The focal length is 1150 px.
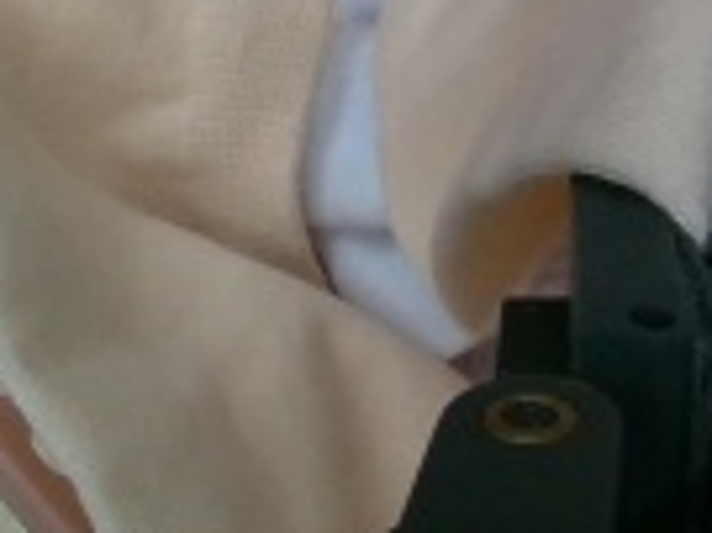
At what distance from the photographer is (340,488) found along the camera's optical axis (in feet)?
0.52

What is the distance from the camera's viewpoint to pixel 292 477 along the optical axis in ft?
0.51

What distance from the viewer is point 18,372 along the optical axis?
0.430 feet

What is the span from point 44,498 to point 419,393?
0.05m

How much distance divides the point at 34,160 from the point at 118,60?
2.2 centimetres

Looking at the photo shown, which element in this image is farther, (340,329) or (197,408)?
(340,329)

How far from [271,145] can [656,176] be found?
0.258 ft

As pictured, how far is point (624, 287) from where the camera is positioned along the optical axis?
8.7 centimetres

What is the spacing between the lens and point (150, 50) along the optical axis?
16.4 cm

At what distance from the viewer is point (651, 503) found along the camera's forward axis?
0.270ft

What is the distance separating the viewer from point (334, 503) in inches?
6.15

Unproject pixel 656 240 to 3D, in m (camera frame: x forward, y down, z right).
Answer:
(0.093, -0.002, 0.025)

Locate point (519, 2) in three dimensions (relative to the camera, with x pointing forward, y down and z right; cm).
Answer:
(15.3, -3.6, 2.2)

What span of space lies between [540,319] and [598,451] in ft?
0.08

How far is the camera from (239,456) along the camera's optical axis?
15.1cm

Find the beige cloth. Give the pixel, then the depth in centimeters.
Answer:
(704,2), 11.9 centimeters
